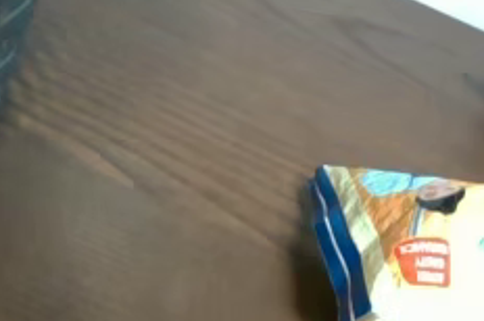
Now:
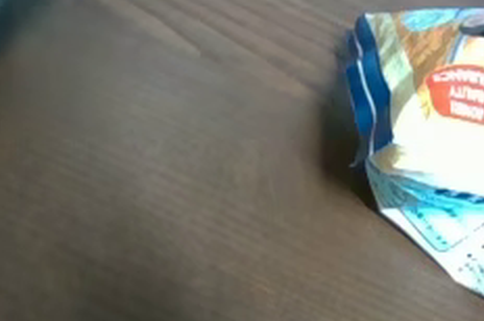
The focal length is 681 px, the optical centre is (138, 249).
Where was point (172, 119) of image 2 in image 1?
[107, 251]
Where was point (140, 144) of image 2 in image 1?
[77, 275]
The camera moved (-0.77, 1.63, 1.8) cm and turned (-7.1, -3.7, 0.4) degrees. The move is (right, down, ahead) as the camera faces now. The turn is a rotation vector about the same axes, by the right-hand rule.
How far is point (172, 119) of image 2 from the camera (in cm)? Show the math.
Match in image 1: (107, 251)
Lens distortion: small
Corrected for the turn = (107, 251) rotated by (7.1, 3.7, -0.4) degrees = (151, 166)
Parallax in y = 166 - 119 = 47 px
Pixels from centre = 166 - 249 = -83 px
Depth = (focal length · move down - pixels from centre · move ahead) / parallax = (681 · 1.63 - (-83) · 1.8) / 47 = (1110.03 - (-149.4)) / 47 = 1259.43 / 47 = 26.8 cm
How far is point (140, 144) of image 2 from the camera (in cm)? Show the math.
Match in image 1: (77, 275)
Lens distortion: small
Corrected for the turn = (77, 275) rotated by (7.1, 3.7, -0.4) degrees = (121, 191)
Parallax in y = 191 - 144 = 47 px
Pixels from centre = 191 - 249 = -58 px
Depth = (focal length · move down - pixels from centre · move ahead) / parallax = (681 · 1.63 - (-58) · 1.8) / 47 = (1110.03 - (-104.4)) / 47 = 1214.43 / 47 = 25.8 cm
